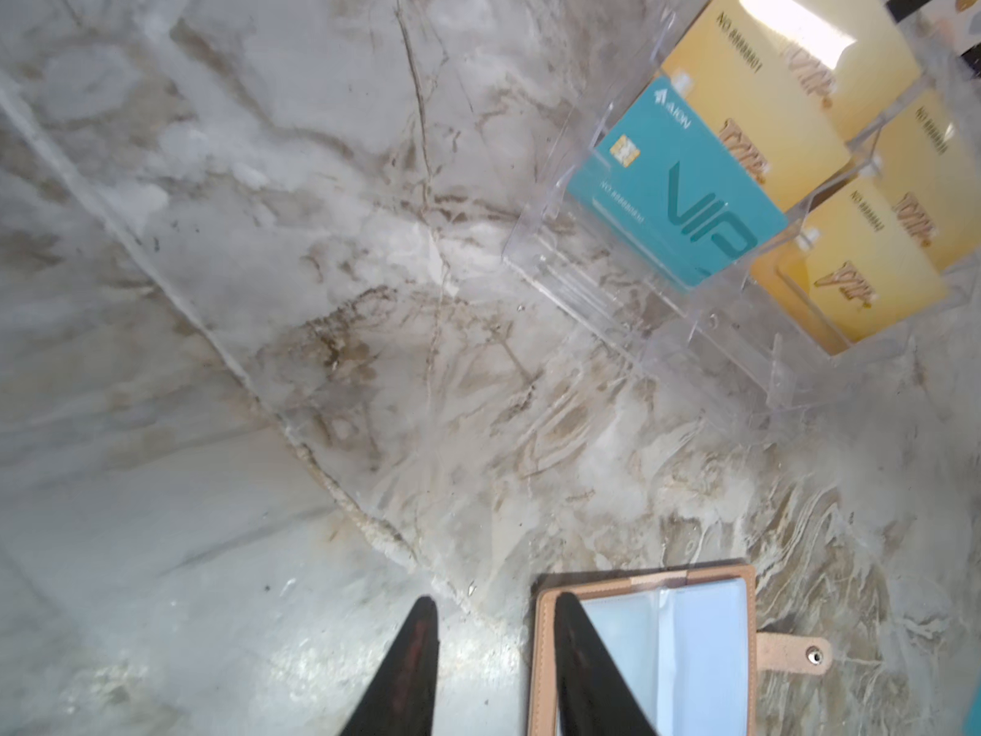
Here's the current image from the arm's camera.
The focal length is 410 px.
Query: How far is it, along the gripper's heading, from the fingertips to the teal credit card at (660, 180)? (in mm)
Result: Roughly 137 mm.
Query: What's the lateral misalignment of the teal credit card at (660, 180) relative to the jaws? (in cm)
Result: 7.5 cm right.
